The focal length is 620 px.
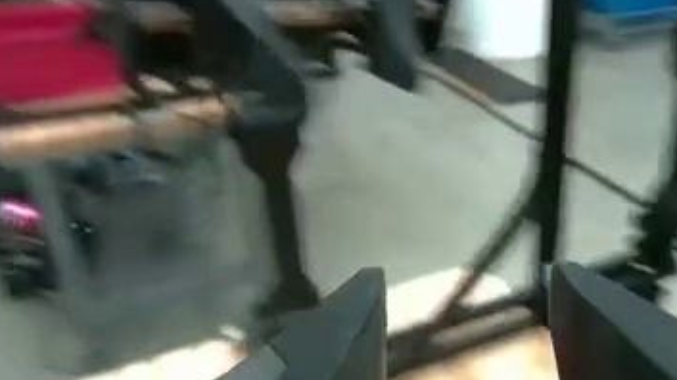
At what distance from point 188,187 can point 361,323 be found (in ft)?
10.196

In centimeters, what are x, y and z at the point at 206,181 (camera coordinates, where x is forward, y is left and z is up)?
(313.9, 63.3, 4.2)

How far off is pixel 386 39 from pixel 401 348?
24.39 inches

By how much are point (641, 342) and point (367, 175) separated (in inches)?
130.51

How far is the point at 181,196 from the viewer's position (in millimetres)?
3038

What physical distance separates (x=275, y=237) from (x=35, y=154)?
1.361 meters

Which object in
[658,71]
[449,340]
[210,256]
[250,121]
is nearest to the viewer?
[250,121]

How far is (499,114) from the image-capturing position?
3.988 m

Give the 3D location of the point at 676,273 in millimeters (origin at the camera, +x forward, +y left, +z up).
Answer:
(993, -574, -143)

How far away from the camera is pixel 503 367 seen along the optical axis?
2.810 ft

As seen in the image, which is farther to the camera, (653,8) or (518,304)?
(653,8)

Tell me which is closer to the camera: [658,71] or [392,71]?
[392,71]

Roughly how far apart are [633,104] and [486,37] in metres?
1.249

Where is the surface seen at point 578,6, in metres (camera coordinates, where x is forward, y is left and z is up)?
(0.699, -0.282, 0.216)

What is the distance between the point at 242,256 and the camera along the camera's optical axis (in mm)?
2558

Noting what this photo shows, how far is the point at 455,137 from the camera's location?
3.749 m

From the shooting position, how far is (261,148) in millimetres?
693

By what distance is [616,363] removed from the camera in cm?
7.4

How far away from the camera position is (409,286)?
1034 millimetres

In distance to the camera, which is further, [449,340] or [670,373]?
[449,340]

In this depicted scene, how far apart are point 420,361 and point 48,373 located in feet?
5.675

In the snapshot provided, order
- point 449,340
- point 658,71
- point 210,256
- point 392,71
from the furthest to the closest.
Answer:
1. point 658,71
2. point 210,256
3. point 449,340
4. point 392,71

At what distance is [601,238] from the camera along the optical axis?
2705 millimetres
